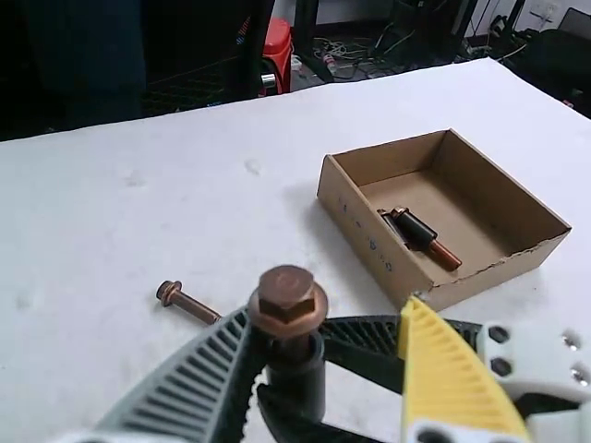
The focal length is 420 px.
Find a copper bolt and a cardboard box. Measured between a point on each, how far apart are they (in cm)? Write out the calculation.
Copper bolt: at (169, 293), depth ≈ 29.6 cm
Cardboard box: at (501, 231), depth ≈ 40.3 cm
Gap in the image plane ≈ 29.1 cm
Depth gap = 40.3 − 29.6 = 10.7 cm
Distance = √(gap in the image plane² + depth gap²) = √(29.1² + 10.7²) = 31.0 cm
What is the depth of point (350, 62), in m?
2.427
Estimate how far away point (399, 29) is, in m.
2.520
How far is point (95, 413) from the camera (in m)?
0.248
